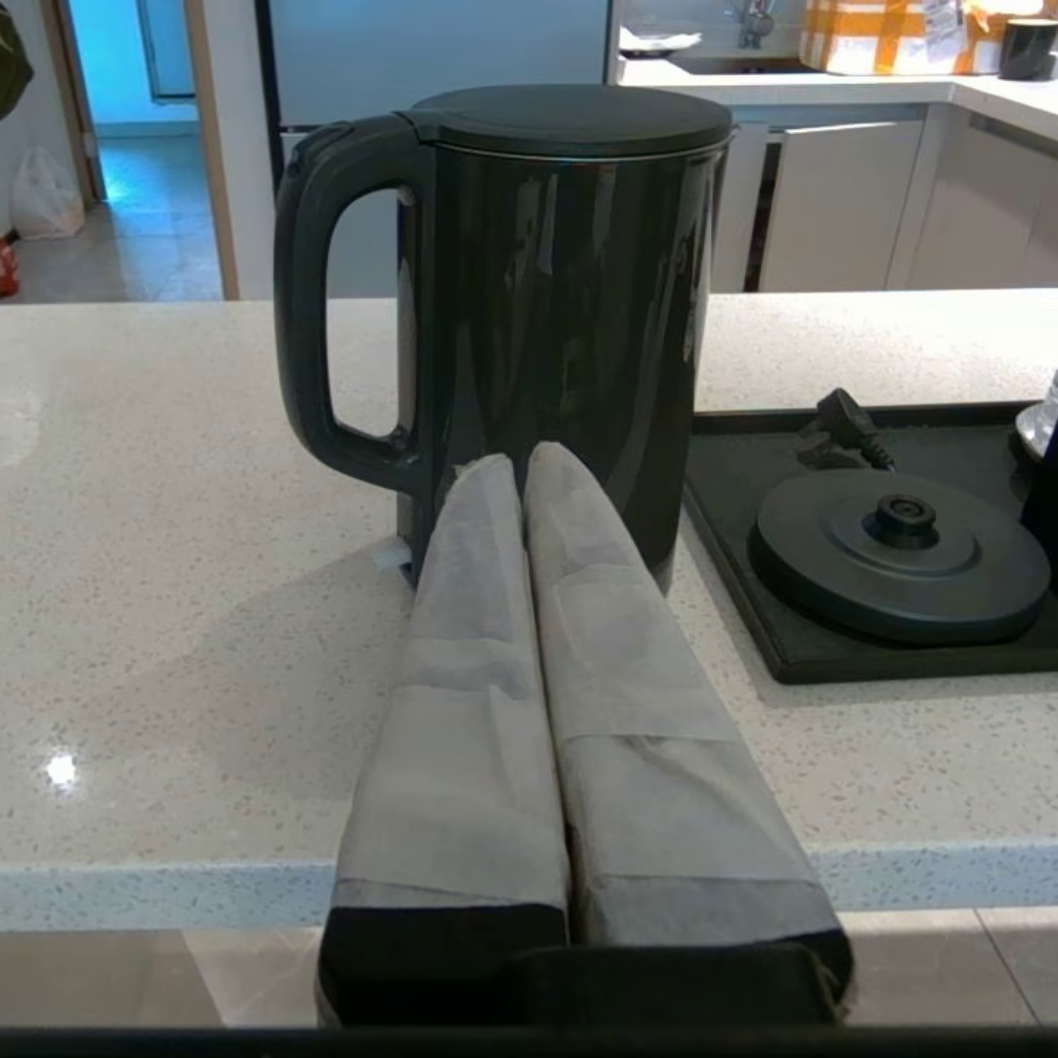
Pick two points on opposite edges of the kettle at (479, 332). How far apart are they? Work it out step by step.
True span: about 17.3 cm
Endpoints: (274, 332), (701, 332)
Span in pixels = 701 - 274 = 427 px
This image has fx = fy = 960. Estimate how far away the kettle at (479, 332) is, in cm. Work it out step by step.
Depth = focal length * true span / span in pixels = 960 * 17.3 / 427 = 38.9 cm
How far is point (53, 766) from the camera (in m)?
0.404
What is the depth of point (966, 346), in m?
0.761
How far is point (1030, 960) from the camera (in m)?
1.246
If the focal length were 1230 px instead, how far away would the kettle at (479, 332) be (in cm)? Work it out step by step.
Depth = focal length * true span / span in pixels = 1230 * 17.3 / 427 = 49.8 cm
